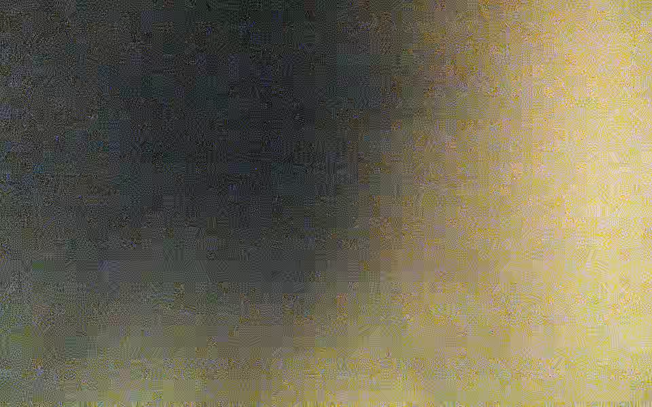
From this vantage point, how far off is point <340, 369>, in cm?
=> Somewhere near 3.3 centimeters.
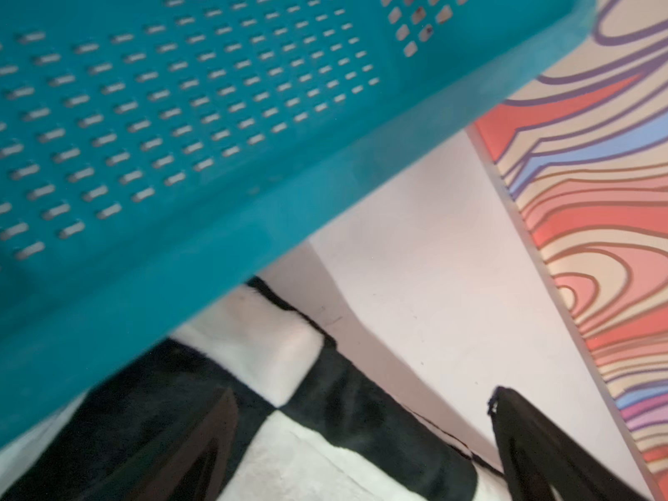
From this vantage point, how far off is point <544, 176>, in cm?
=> Somewhere near 23.1 centimeters.
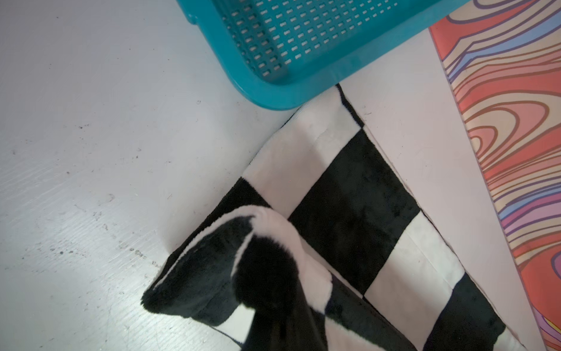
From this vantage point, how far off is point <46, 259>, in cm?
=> Somewhere near 16.3 centimeters.
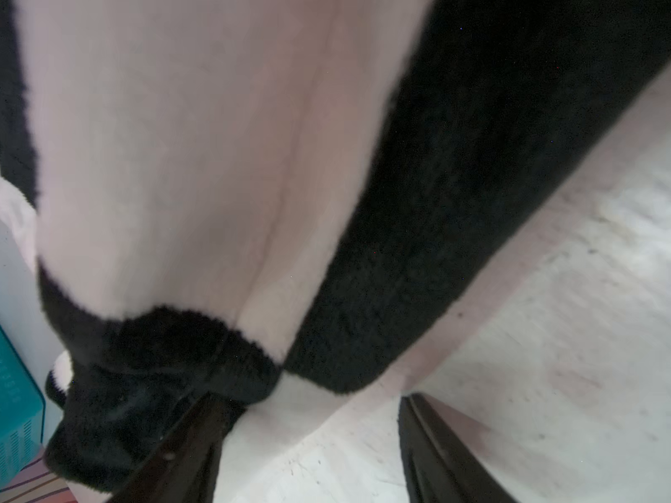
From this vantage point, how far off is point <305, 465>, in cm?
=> Somewhere near 13.5 centimeters.
